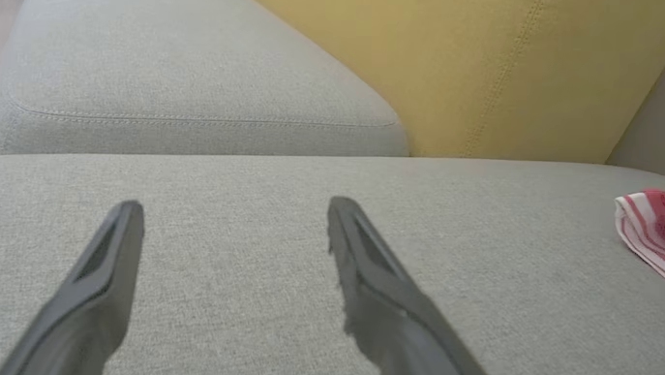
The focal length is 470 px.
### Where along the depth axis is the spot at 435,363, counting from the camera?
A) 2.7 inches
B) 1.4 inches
A) 2.7 inches

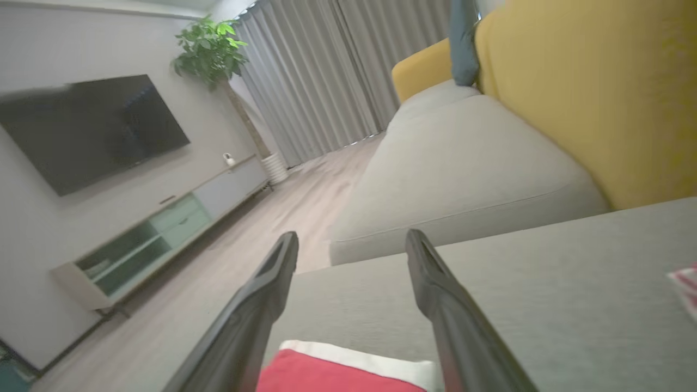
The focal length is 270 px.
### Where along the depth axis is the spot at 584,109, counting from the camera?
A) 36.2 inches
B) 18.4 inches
B) 18.4 inches

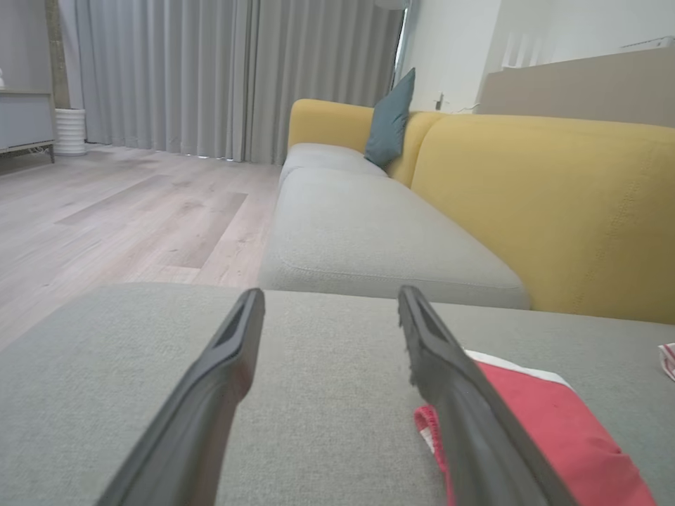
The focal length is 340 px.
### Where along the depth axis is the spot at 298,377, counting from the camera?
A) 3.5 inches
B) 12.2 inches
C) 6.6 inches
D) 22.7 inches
B) 12.2 inches

